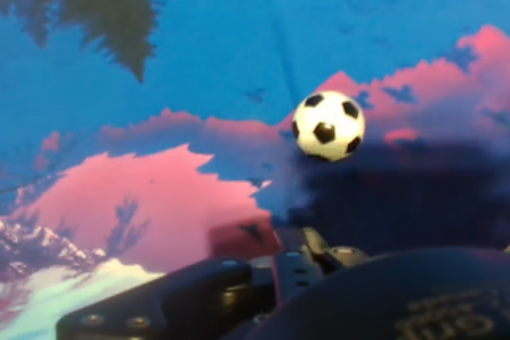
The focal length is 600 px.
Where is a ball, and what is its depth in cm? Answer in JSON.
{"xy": [328, 126], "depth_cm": 28.8}
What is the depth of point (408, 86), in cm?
31.4
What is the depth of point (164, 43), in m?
0.325
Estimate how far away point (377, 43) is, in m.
0.314
